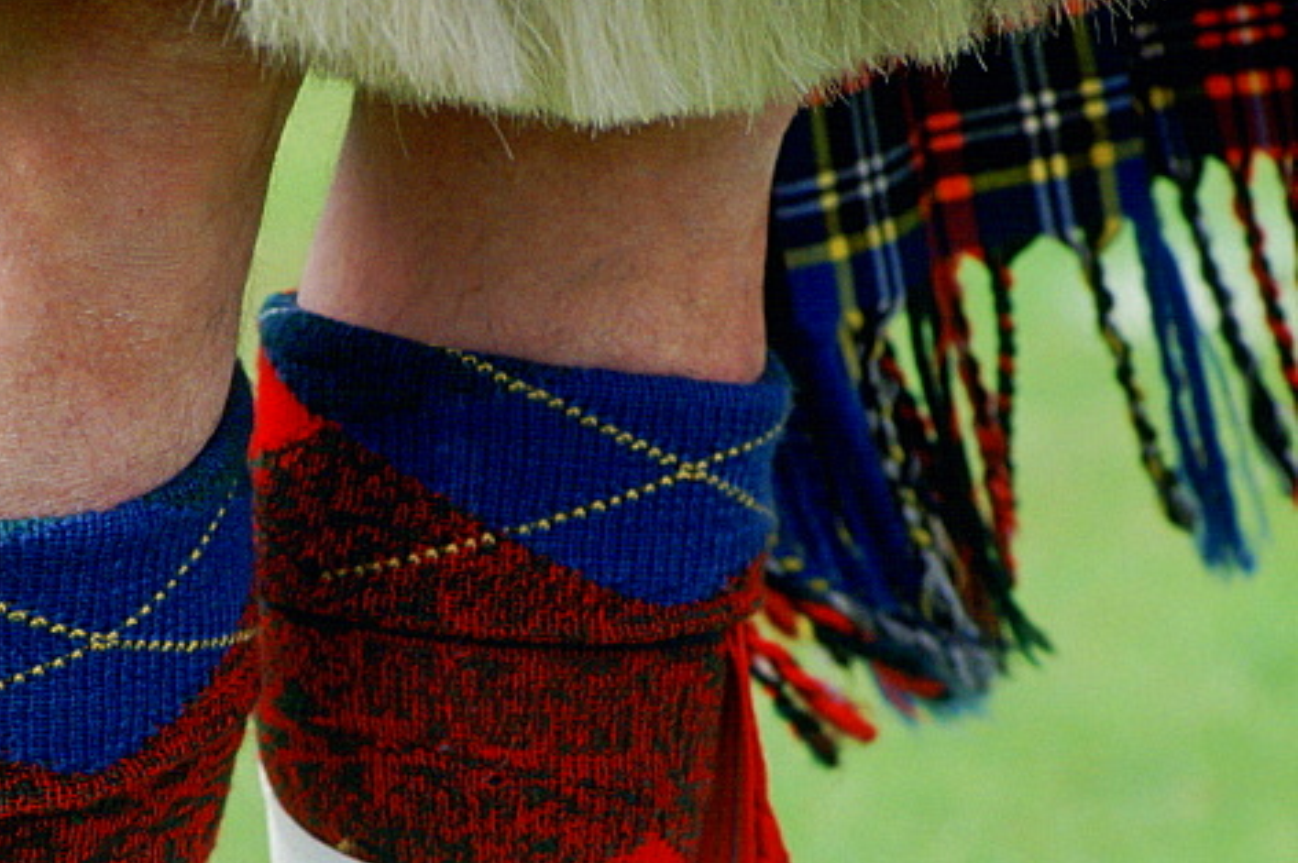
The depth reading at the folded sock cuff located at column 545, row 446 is 1.4 m.
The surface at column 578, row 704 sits 1.4 m from the camera.
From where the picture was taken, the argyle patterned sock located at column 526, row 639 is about 1.4 m away.
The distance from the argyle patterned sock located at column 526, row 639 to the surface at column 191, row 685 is 0.1 m.
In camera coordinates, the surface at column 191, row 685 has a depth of 1.4 m.
